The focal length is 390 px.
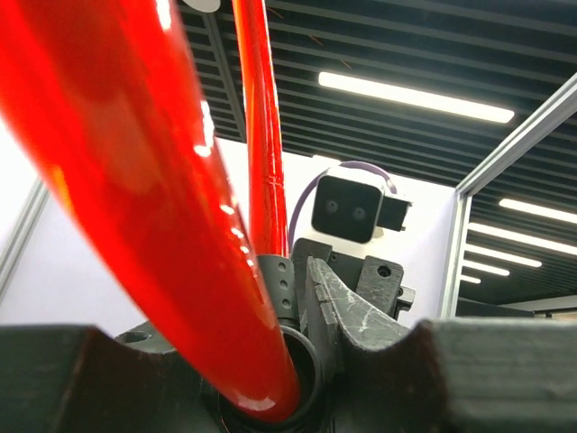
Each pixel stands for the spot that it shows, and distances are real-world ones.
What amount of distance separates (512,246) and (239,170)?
3.93m

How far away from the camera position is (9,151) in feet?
2.79

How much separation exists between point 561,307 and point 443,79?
12.537 feet

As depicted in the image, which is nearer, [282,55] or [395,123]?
[282,55]

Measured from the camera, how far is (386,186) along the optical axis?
0.848 ft

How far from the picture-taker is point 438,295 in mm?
869

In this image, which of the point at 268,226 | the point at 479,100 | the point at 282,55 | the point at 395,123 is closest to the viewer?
the point at 268,226

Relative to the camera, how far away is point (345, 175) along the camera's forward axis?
250 mm

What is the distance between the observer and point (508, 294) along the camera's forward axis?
518.6 cm

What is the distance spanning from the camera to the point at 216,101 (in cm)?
299.2

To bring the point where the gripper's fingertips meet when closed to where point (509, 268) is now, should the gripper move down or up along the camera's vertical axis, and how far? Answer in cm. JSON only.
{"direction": "down", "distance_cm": 58.2}

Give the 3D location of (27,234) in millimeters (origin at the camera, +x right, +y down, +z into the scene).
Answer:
(-643, 43, 938)

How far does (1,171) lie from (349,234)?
35.63 inches

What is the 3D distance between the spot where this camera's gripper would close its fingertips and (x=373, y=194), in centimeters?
11.2

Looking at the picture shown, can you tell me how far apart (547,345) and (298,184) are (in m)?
0.91

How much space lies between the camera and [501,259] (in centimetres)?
433.5

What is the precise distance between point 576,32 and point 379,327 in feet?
7.89

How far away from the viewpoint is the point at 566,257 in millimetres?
3947

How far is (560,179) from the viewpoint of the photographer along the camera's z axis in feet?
9.58

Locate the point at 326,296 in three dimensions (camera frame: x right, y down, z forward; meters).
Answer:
(0.010, 0.021, 0.102)

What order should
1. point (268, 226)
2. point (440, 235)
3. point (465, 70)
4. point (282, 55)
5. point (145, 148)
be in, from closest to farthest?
point (145, 148) < point (268, 226) < point (440, 235) < point (465, 70) < point (282, 55)

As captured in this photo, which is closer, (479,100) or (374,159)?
(479,100)

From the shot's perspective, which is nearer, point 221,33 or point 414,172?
point 221,33

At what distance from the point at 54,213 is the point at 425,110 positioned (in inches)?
86.99

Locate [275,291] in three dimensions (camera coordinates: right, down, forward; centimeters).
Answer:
(-0.4, 2.1, 11.0)

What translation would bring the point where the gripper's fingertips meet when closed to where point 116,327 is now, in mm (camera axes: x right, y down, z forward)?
(-386, 233, 727)

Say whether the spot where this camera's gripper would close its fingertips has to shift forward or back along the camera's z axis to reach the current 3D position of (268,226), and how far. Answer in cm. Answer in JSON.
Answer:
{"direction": "back", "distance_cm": 2.7}
